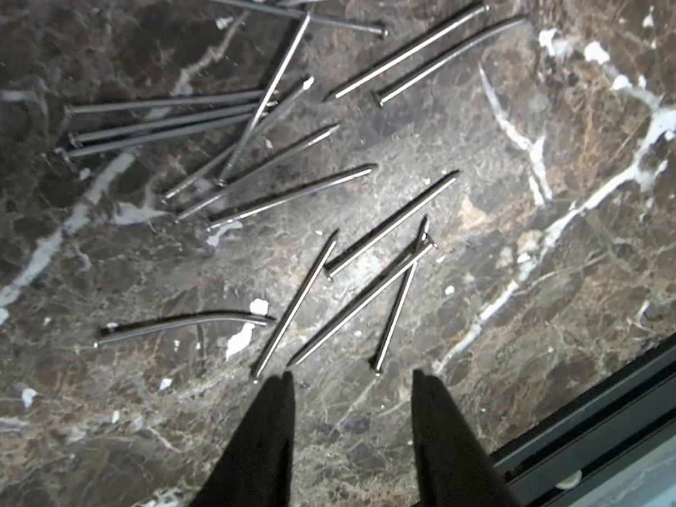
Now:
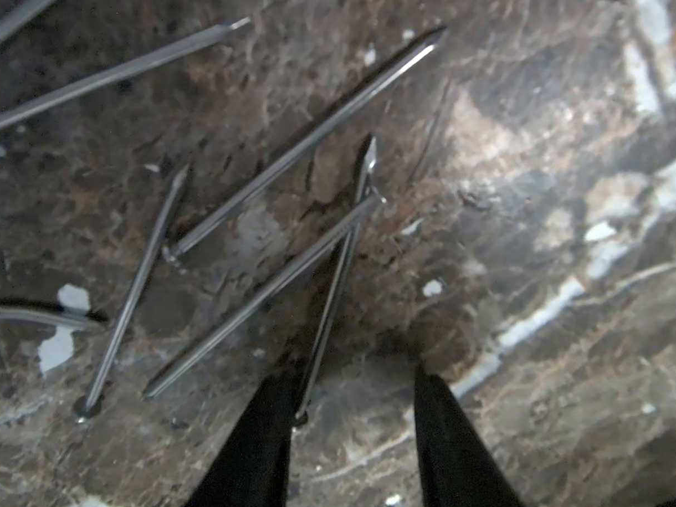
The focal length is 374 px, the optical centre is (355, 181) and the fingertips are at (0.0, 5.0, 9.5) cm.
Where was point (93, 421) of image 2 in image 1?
[250, 388]
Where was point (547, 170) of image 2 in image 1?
[500, 230]
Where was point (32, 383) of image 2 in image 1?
[218, 365]
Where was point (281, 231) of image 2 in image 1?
[378, 263]
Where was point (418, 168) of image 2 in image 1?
[445, 230]
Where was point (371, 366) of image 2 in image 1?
[417, 336]
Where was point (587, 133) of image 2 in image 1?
[516, 213]
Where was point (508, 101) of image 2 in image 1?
[484, 200]
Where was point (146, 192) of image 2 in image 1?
[313, 245]
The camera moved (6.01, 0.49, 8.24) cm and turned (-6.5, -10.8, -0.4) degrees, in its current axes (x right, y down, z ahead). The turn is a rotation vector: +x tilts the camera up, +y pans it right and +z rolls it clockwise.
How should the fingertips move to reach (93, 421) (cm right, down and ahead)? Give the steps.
Match in image 1: (250, 388)
Lens distortion: small
Without the rotation = (250, 388) rotated by (6.5, 10.8, 0.4) degrees = (325, 329)
Shift in x = 325 - 93 = 232 px
Pixels from centre = 325 - 355 = -30 px
Depth = (focal length * move right - pixels from centre * move ahead) / shift = (374 * 6.01 - (-30) * 8.24) / 232 = (2247.74 - (-247.2)) / 232 = 2494.94 / 232 = 10.8 cm
Right of the camera: about -7.6 cm
Down from the camera: about 6.5 cm
Offset = (right, down, depth) - fingertips = (-7.6, 6.5, 10.8) - (0.0, 5.0, 9.5) = (-7.6, 1.5, 1.3) cm
Between the fingers? no
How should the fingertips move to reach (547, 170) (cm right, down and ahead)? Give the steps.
Match in image 1: (500, 230)
Lens distortion: small
Without the rotation = (500, 230) rotated by (6.5, 10.8, 0.4) degrees = (587, 191)
Shift in x = 587 - 547 = 40 px
Pixels from centre = 587 - 355 = 232 px
Depth = (focal length * move right - pixels from centre * move ahead) / shift = (374 * 6.01 - 232 * 8.24) / 40 = (2247.74 - 1911.68) / 40 = 336.06 / 40 = 8.4 cm
Right of the camera = (x - centre x) * depth / focal length = (547 - 355) * 8.4 / 374 = 4.3 cm
Down from the camera = (y - centre y) * depth / focal length = (170 - 181) * 8.4 / 374 = -0.2 cm
Offset = (right, down, depth) - fingertips = (4.3, -0.2, 8.4) - (0.0, 5.0, 9.5) = (4.3, -5.2, -1.1) cm
Between the fingers? no
